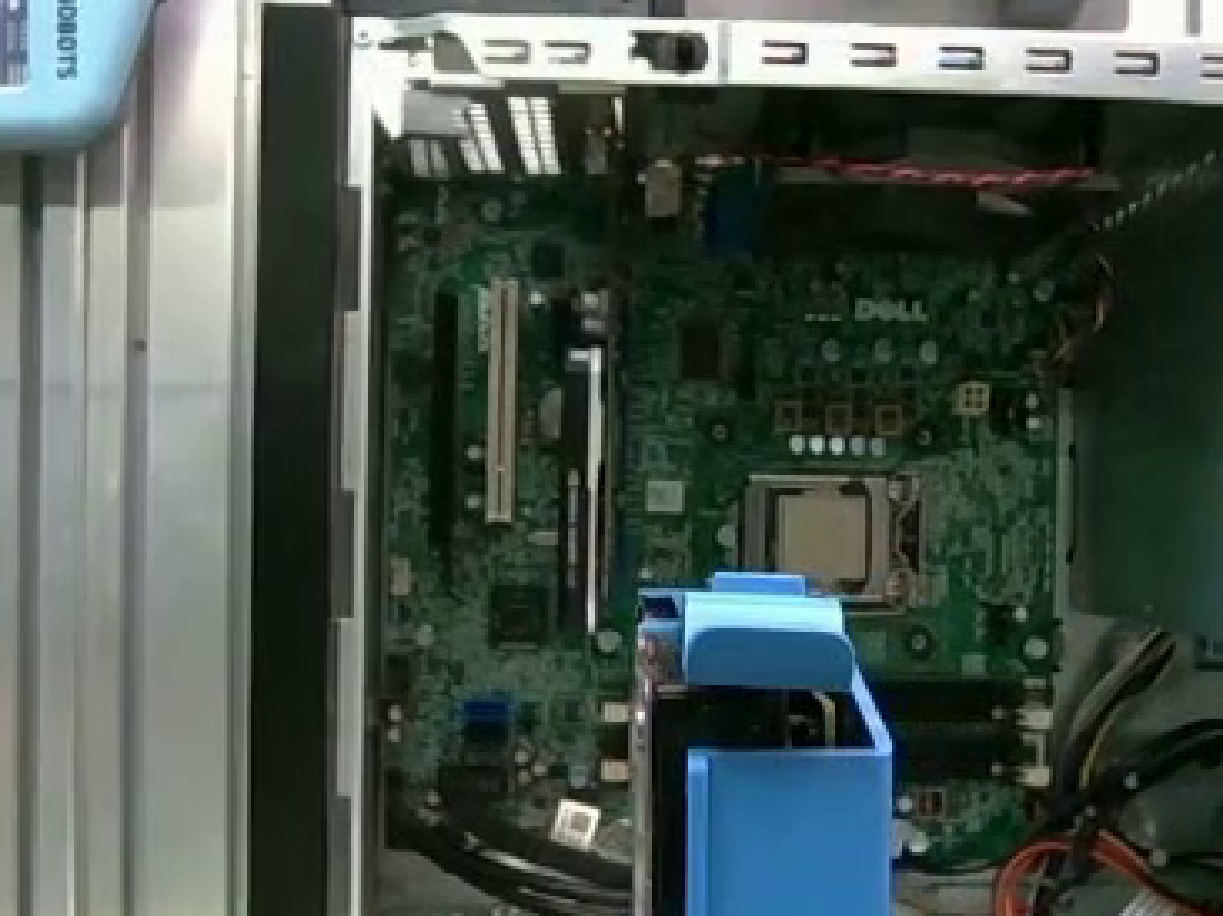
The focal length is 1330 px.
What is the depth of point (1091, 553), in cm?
47.8
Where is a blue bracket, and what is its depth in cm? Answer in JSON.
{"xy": [783, 824], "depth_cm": 12.6}
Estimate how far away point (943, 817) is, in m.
0.481
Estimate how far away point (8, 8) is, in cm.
45.2
